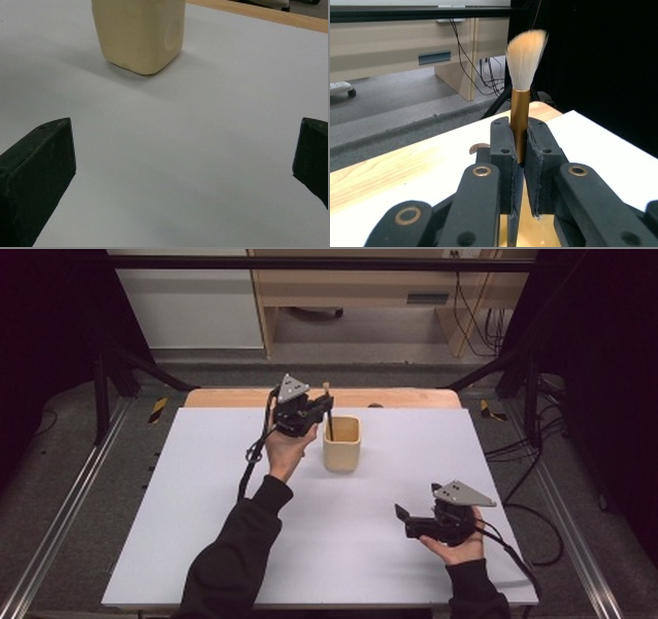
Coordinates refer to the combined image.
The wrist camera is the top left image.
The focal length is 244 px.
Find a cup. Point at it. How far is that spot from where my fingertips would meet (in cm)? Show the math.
Where the fingertips would meet: at (180, 126), depth ≈ 11.2 cm
Cup: at (139, 20), depth ≈ 22.4 cm
Ahead = object depth - fingertip depth = 22.4 - 11.2 = 11.2 cm
Right of the fingertips ≈ -3.0 cm
Down from the fingertips ≈ -9.0 cm
Total distance = √(ahead² + right² + down²) = √(11.2² + (-3.0)² + (-9.0)²) = 14.7 cm
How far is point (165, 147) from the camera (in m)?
0.211
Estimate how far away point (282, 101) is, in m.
0.247
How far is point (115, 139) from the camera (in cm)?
21.8
